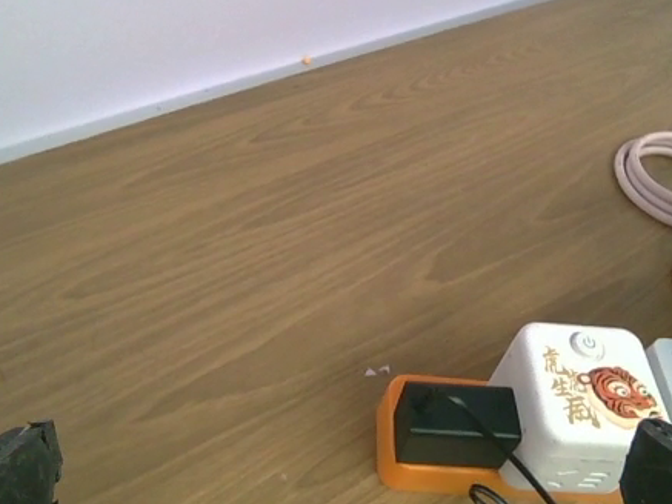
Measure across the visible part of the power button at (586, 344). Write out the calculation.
True span ≈ 1.5 cm
Edge pixels: (571, 337), (604, 353)
Span in pixels = sqrt((604 - 571)^2 + (353 - 337)^2) = 37 px
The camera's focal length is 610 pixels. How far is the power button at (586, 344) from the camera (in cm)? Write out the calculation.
Depth = focal length * true span / span in pixels = 610 * 1.5 / 37 = 24.7 cm
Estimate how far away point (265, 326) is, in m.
0.354
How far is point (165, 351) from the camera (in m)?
0.335
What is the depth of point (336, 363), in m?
0.344
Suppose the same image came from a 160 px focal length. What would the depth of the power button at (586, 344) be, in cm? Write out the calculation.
Depth = focal length * true span / span in pixels = 160 * 1.5 / 37 = 6.5 cm
